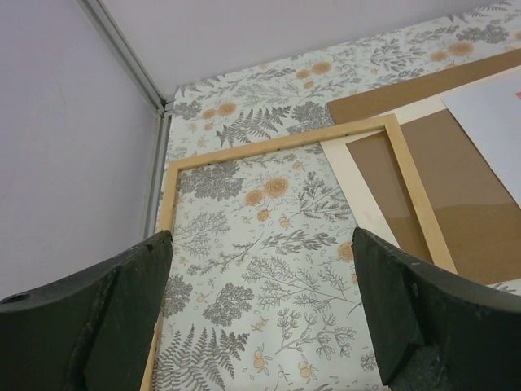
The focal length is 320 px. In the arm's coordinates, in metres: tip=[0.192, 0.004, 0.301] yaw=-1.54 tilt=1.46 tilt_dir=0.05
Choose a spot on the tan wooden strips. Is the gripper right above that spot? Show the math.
Tan wooden strips: pixel (277, 146)
Where the gripper would land: (323, 344)
Error right in the picture ≈ -0.043 m
Error up in the picture ≈ 0.317 m
Picture right, in the arm's axes = (cos(yaw), sin(yaw)) = (cos(-1.54), sin(-1.54)) = (0.031, -1.000)
Picture up, in the arm's axes = (-sin(yaw), cos(yaw)) = (1.000, 0.031)
Move = error right × picture right + error up × picture up = -0.043 × (0.031, -1.000) + 0.317 × (1.000, 0.031) = (0.316, 0.053) m
Target = tip + move = (0.192, 0.004) + (0.316, 0.053) = (0.508, 0.057) m
Distance to move = √(0.316² + 0.053²) = 0.320 m
Lined up (within 0.02 m)? 0.320 ≥ 0.02, so no
